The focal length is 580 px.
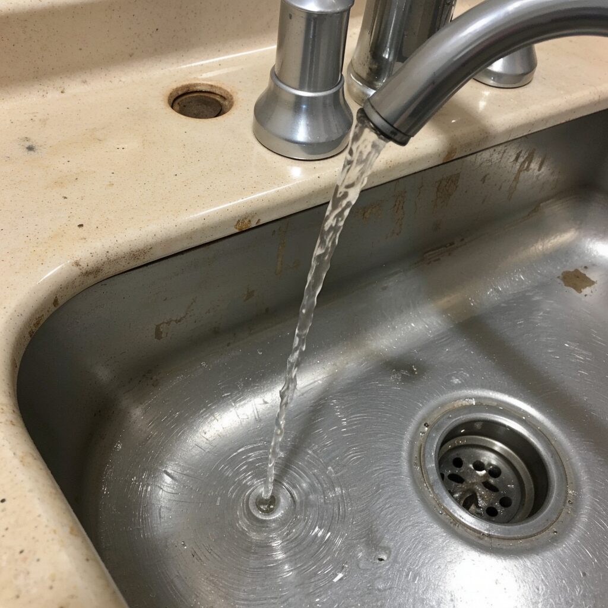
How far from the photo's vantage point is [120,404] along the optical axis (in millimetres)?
481

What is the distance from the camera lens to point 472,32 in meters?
0.28

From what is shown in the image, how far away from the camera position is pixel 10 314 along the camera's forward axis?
0.33m

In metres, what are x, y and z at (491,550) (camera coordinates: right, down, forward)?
(0.16, 0.21, 0.48)

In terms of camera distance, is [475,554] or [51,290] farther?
[475,554]

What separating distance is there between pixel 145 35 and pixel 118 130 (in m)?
0.10

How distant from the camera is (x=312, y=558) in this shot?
0.46 meters

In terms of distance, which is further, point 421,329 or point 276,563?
point 421,329

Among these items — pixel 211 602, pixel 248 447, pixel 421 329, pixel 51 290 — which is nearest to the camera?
pixel 51 290

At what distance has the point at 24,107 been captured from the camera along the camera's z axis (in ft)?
1.53

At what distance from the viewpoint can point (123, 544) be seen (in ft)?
1.40

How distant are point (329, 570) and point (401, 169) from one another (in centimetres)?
33

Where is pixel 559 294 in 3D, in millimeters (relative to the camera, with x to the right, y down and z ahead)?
(293, -11, 662)

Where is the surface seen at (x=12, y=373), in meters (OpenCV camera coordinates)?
(-0.16, 0.04, 0.31)

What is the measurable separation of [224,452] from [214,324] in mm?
113

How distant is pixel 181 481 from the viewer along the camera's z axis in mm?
478

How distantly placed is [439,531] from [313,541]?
108mm

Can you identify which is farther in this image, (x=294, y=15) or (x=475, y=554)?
(x=475, y=554)

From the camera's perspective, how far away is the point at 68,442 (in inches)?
16.6

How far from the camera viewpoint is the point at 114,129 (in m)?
0.47

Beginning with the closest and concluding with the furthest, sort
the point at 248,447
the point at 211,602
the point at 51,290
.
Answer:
the point at 51,290
the point at 211,602
the point at 248,447

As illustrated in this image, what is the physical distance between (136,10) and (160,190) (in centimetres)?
17

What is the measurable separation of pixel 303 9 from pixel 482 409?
15.6 inches
